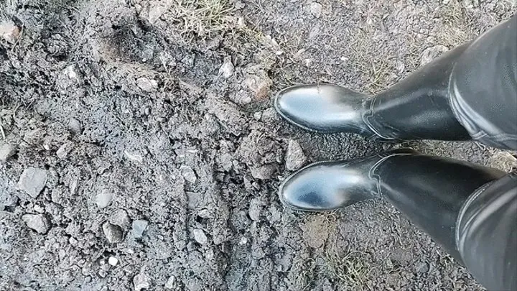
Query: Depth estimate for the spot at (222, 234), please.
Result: 147.8 centimetres
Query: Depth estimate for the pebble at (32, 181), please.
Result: 145.6 centimetres
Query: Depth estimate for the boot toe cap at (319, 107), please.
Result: 148.1 centimetres
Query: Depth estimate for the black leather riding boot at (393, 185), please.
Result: 133.2 centimetres
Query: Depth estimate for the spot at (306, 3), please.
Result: 157.2 centimetres
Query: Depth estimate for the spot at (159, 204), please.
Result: 147.5 centimetres
